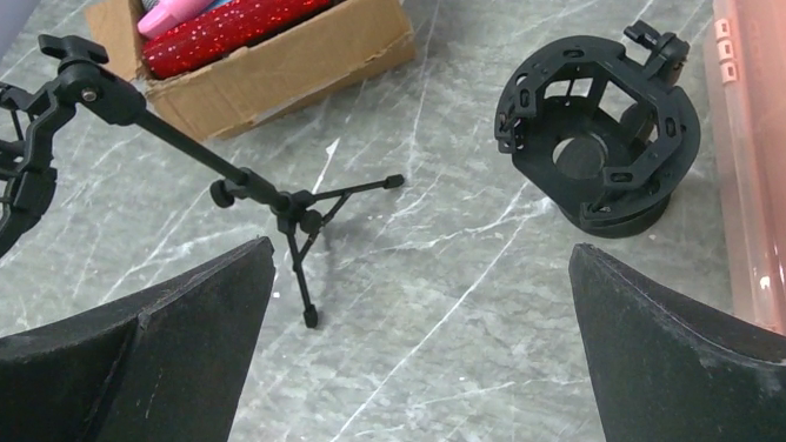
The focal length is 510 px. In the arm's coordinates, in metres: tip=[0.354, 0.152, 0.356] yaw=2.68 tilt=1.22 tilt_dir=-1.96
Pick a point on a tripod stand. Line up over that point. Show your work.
Tripod stand: at (85, 85)
Going straight down, the gripper lands at: (500, 331)
Gap right in the image ≈ -0.168 m
Gap up in the image ≈ 0.091 m
Image right, in the arm's axes = (cos(yaw), sin(yaw)) = (cos(2.68), sin(2.68)) = (-0.895, 0.445)
Image up, in the arm's axes = (-sin(yaw), cos(yaw)) = (-0.445, -0.895)
Move = gap right · image right + gap up · image up = -0.168 · (-0.895, 0.445) + 0.091 · (-0.445, -0.895) = (0.110, -0.156) m
Target = tip + move = (0.354, 0.152) + (0.110, -0.156) = (0.464, -0.004) m
Distance to move = √(0.110² + (-0.156)²) = 0.191 m
Lined up already (within 0.02 m)? 0.191 ≥ 0.02, so no
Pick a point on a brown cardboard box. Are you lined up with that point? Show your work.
Brown cardboard box: at (278, 75)
Going straight down, the gripper lands at: (500, 331)
Gap right in the image ≈ -0.190 m
Gap up in the image ≈ 0.222 m
Image right, in the arm's axes = (cos(yaw), sin(yaw)) = (cos(2.68), sin(2.68)) = (-0.895, 0.445)
Image up, in the arm's axes = (-sin(yaw), cos(yaw)) = (-0.445, -0.895)
Move = gap right · image right + gap up · image up = -0.190 · (-0.895, 0.445) + 0.222 · (-0.445, -0.895) = (0.071, -0.283) m
Target = tip + move = (0.354, 0.152) + (0.071, -0.283) = (0.425, -0.131) m
Distance to move = √(0.071² + (-0.283)²) = 0.292 m
Lined up (within 0.02 m)? 0.292 ≥ 0.02, so no
